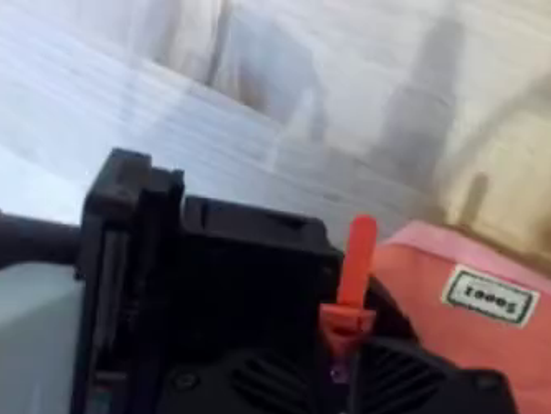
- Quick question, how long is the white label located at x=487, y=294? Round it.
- Somewhere around 0.04 m.
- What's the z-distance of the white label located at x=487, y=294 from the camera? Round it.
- Looks like 0.26 m.
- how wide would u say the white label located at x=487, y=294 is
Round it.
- I'd put it at 0.02 m.
